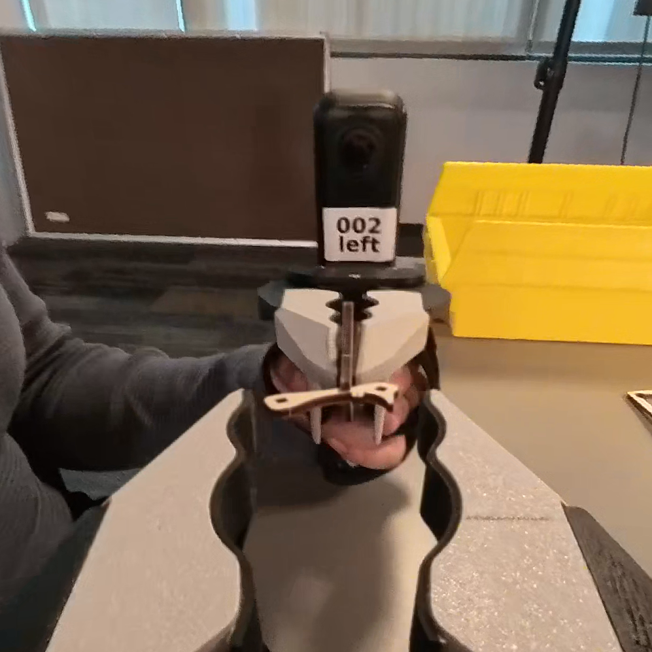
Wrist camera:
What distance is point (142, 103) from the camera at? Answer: Approximately 271.9 centimeters.
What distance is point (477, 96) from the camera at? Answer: Approximately 267.2 centimeters.
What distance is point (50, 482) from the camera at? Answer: Approximately 37.4 centimeters.
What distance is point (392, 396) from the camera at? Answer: Approximately 15.3 centimeters.
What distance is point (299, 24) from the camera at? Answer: Approximately 269.4 centimeters.
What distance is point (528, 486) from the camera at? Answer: Approximately 9.3 centimeters.
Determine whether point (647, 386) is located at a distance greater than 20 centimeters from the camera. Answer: Yes.
